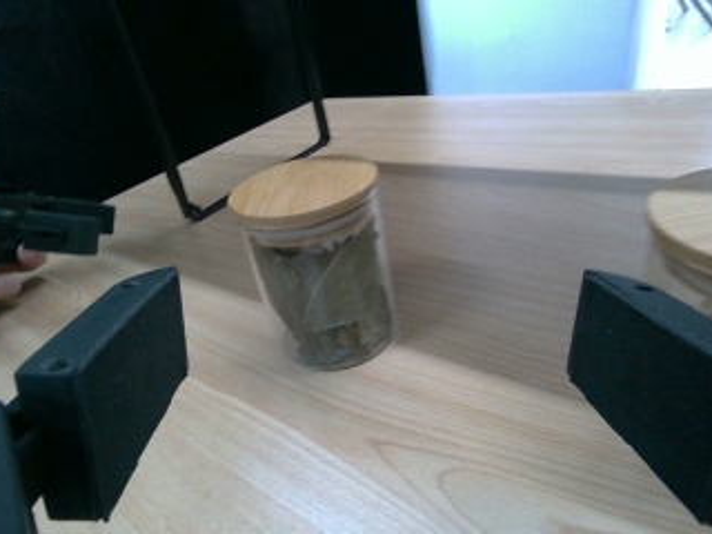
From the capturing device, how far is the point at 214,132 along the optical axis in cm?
146.0

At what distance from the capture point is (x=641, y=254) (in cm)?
26.9

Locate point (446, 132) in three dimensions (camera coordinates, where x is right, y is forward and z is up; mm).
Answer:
(93, 503, 139)

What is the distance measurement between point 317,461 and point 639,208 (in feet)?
0.840

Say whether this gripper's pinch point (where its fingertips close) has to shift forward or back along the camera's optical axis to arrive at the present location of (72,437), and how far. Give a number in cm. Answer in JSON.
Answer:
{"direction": "back", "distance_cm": 5.0}

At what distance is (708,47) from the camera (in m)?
2.949

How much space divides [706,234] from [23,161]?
1297mm

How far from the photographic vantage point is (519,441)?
0.603 ft

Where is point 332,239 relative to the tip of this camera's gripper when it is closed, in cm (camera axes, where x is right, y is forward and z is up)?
(-1.3, 8.6, 2.0)

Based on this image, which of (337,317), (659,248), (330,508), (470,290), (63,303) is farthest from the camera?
(63,303)

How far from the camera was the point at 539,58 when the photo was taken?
1.704 metres

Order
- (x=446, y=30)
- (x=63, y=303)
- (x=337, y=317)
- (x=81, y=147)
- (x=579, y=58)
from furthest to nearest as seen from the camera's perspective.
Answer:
1. (x=446, y=30)
2. (x=579, y=58)
3. (x=81, y=147)
4. (x=63, y=303)
5. (x=337, y=317)

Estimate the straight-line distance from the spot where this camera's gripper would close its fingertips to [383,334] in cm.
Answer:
12.8

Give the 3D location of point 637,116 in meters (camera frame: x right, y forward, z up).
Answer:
(0.255, 0.448, 0.136)

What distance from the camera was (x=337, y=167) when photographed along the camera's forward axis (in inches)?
8.78

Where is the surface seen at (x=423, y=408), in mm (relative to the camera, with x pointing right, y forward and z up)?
(28, 205, -60)

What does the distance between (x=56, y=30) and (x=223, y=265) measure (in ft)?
3.563

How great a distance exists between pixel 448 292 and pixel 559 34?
5.570ft

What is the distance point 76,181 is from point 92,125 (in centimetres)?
14.6

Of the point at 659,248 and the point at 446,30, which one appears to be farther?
the point at 446,30

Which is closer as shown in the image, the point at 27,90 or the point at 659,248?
the point at 659,248

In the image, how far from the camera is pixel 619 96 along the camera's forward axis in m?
0.507

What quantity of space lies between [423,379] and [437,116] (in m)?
0.413

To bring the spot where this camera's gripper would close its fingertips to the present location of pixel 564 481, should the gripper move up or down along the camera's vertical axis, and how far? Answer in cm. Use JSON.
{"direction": "down", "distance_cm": 6.5}

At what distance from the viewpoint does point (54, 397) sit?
0.198ft

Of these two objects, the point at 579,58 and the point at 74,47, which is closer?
the point at 74,47

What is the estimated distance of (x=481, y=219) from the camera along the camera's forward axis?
33.4cm
